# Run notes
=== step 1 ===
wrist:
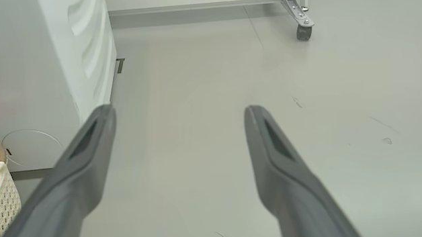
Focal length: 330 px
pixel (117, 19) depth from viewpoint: 1.194 meters
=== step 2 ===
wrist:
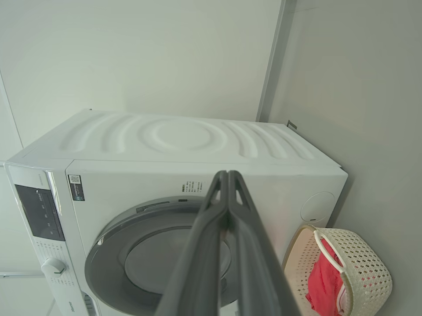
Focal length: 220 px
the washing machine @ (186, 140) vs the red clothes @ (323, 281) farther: the washing machine
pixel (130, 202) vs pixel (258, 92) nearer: pixel (130, 202)
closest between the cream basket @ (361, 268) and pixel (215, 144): the cream basket @ (361, 268)
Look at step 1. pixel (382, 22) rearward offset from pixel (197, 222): 0.516 meters
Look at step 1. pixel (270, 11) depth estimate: 1.213 meters
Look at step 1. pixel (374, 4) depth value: 1.187 meters
